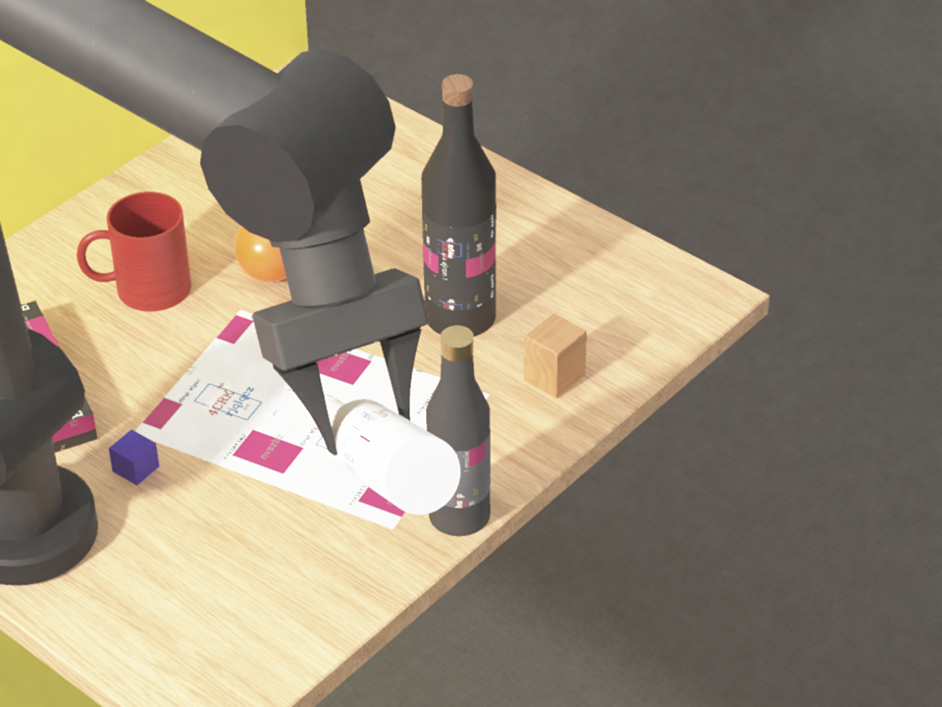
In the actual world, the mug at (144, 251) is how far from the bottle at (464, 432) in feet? approx 1.5ft
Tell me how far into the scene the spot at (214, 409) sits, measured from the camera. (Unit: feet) Close to 7.6ft.
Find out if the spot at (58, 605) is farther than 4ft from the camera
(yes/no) yes
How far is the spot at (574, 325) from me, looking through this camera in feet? About 7.6ft.
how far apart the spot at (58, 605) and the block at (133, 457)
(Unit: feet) Best guess: 0.6ft.
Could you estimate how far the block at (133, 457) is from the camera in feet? About 7.2ft.
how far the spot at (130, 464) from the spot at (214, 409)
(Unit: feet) Looks like 0.4ft.
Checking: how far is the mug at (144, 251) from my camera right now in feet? About 7.7ft from the camera.
